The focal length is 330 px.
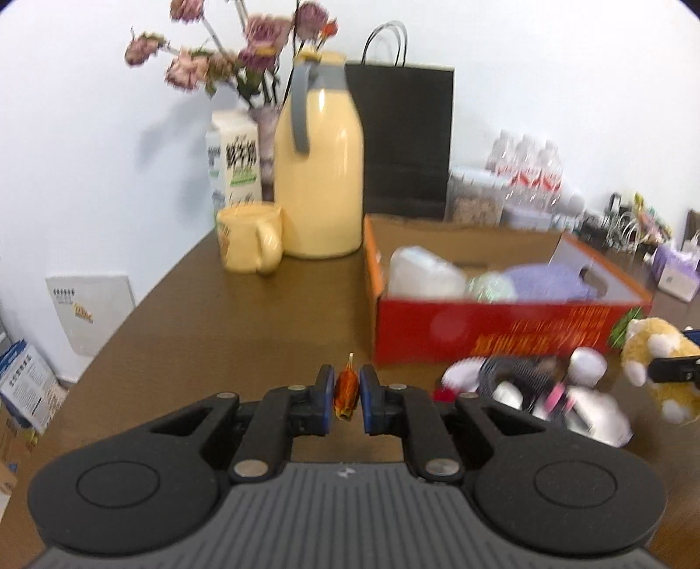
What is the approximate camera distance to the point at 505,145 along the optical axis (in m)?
0.608

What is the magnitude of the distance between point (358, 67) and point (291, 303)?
43.6 cm

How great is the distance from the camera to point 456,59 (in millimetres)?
540

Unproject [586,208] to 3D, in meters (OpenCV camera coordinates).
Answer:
(0.647, -0.228, 0.688)

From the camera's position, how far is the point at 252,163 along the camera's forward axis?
51.3cm

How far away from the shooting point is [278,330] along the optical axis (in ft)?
1.066

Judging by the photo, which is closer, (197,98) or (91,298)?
(197,98)

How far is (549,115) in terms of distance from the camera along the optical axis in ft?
1.908

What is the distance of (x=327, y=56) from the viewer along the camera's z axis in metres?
0.372

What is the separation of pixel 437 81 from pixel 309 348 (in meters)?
0.499

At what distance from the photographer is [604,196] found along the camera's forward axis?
66.6 centimetres

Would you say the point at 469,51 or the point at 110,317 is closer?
the point at 469,51

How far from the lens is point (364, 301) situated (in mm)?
376

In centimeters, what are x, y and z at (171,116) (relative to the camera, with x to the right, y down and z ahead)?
(-40.1, -40.3, 58.9)

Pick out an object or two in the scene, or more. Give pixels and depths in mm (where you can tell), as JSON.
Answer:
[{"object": "brown table", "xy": [218, 332], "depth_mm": 317}, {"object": "small orange-red wrapped candy", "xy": [346, 393], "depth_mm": 130}, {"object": "plush toy", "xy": [656, 345]}]

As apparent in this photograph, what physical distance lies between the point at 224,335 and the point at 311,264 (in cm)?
18.8

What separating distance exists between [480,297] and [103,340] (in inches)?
44.33

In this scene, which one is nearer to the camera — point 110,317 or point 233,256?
point 233,256
